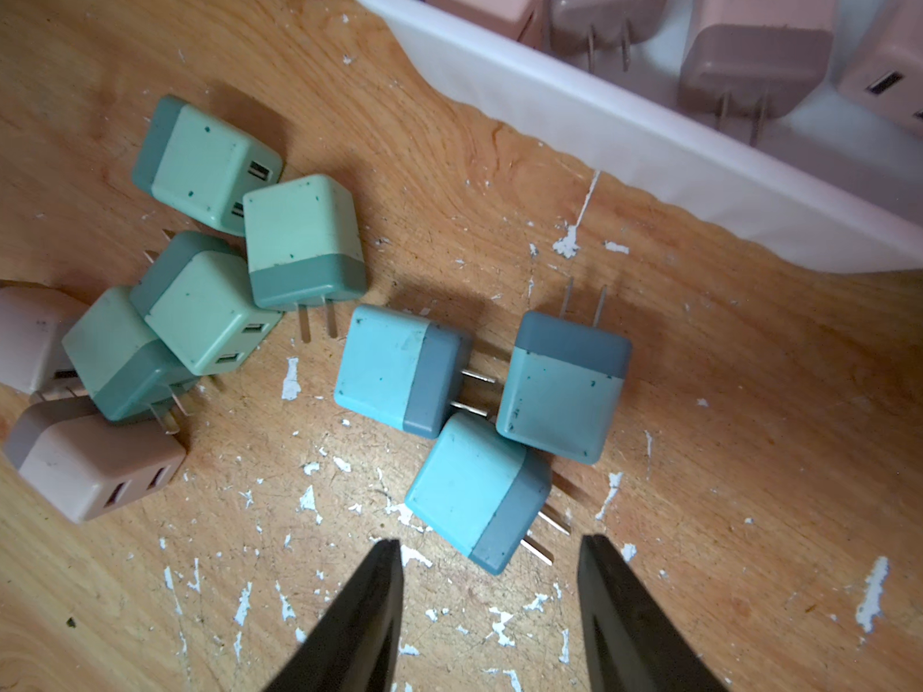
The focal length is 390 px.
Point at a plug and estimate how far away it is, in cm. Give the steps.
Pixel: (203, 162)
Edge pixels: (181, 211), (227, 123)
Span in the image = √((227 − 181)² + (211 − 123)²) = 99 px
Real span ≈ 4.0 cm
Depth = focal length × real span ÷ span in the image = 390 × 4.0 ÷ 99 = 15.8 cm
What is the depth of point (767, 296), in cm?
15.5
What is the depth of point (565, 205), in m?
0.17
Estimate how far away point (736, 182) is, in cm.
10.3
